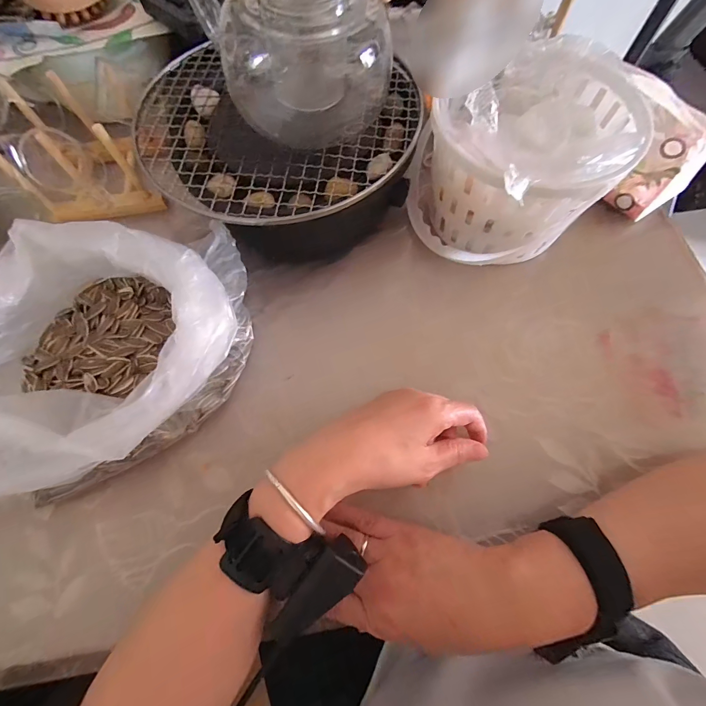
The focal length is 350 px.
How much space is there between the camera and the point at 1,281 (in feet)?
0.906

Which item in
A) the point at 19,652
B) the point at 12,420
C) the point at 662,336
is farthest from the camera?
the point at 662,336

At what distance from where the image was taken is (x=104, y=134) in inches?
13.31

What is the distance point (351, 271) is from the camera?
0.398 m

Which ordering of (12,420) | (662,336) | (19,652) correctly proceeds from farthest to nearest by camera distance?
(662,336), (19,652), (12,420)

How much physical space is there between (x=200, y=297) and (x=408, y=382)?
197 mm

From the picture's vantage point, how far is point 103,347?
30.8 centimetres

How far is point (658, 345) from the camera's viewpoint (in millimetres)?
343

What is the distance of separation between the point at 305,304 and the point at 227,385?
0.399 feet

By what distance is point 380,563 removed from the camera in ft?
0.837

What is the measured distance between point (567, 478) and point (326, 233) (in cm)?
33.3

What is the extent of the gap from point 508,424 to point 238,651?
0.289m

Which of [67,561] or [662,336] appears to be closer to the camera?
[67,561]

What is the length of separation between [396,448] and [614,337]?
0.274m

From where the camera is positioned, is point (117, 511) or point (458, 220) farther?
point (458, 220)

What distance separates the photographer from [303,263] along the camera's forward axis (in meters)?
0.394

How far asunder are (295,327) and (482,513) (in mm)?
244

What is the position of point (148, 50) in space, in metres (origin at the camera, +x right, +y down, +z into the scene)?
(-0.260, -0.385, 0.445)

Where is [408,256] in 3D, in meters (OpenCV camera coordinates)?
(0.062, -0.108, 0.390)

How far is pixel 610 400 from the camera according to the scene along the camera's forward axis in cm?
32.3

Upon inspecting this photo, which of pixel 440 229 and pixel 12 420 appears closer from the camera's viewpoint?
pixel 12 420

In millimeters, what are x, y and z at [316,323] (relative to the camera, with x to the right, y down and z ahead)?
(-39, -32, 376)

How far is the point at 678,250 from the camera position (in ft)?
1.225
